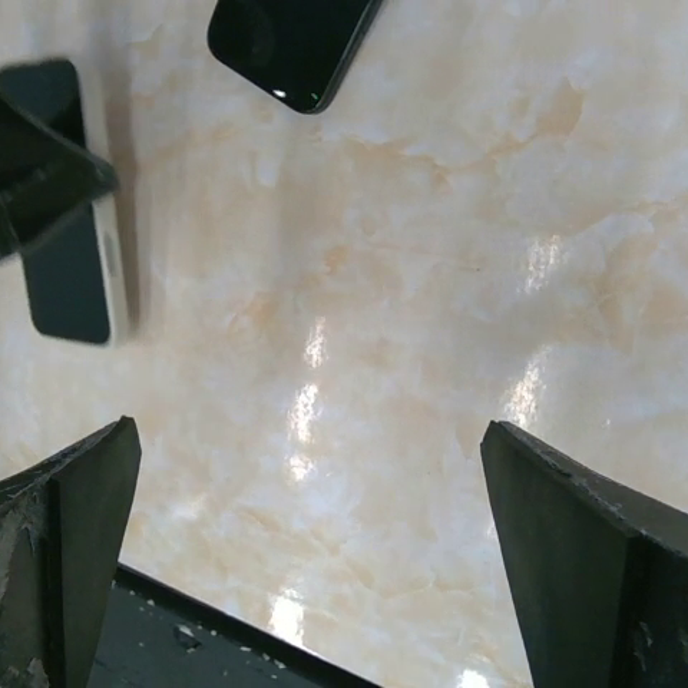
fingertip distance (the phone near x=287, y=42) (millimeters):
204
